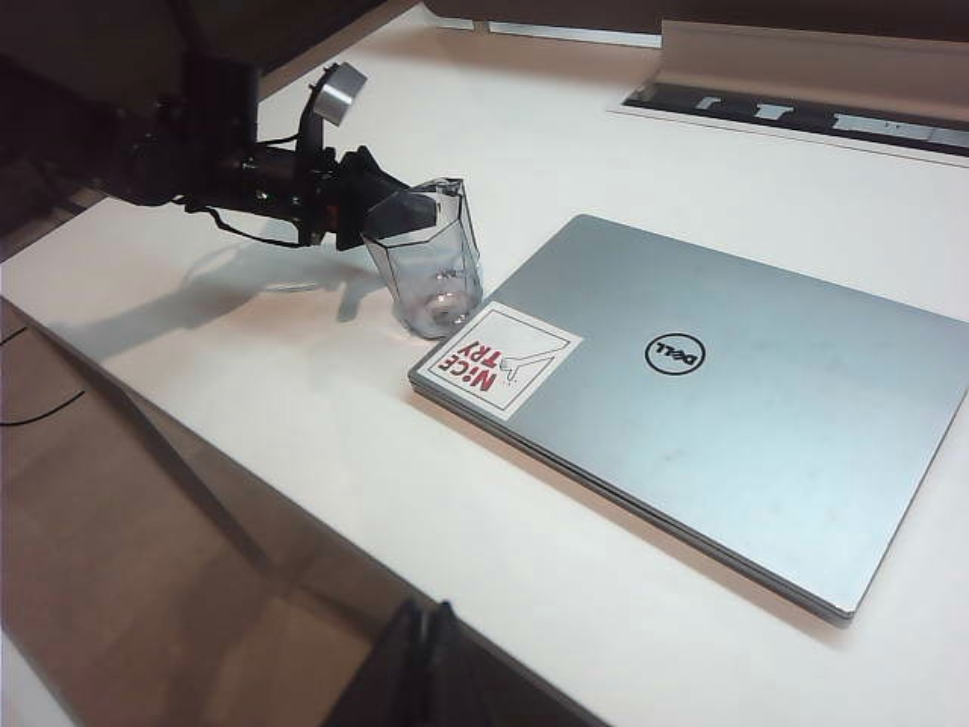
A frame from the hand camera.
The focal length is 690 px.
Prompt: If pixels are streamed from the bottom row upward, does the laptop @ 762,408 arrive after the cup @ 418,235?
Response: No.

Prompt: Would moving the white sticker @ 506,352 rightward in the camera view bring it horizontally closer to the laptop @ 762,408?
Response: Yes.

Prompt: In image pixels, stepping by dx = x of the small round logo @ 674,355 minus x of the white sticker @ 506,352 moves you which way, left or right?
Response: Right.

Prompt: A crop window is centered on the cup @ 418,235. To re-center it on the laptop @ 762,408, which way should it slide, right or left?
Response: Right.

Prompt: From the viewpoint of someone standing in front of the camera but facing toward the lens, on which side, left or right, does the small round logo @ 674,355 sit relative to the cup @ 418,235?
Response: Left.

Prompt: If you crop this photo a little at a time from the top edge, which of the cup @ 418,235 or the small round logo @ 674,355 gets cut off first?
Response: The cup.

